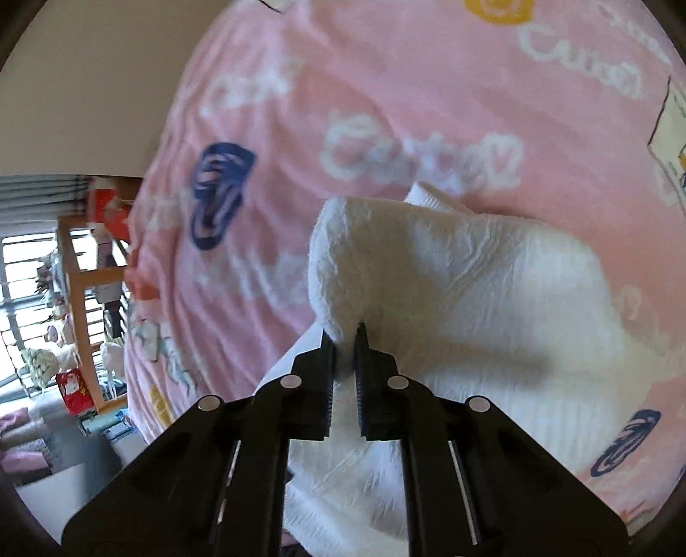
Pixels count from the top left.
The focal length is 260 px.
- Find the distance between the pink printed blanket at (386,99) and the camera. Give it in meters.
- 0.185m.
- How far away does the spot at (412,436) sit from the point where this was shot? Give it in meters.
- 0.055m.
- If you stretched a string from the spot at (273,409) straight to the pink printed blanket at (386,99), how long would it be? Give it in meters.
- 0.223m.
- Let me know the depth of the spot at (273,409). Give it in meters.
- 0.065m.
- Say the depth of the spot at (190,96). Give it in meters.
- 0.272m.
- What's the distance to the spot at (368,49) from the camera position? Give it in meters.
- 0.182m.
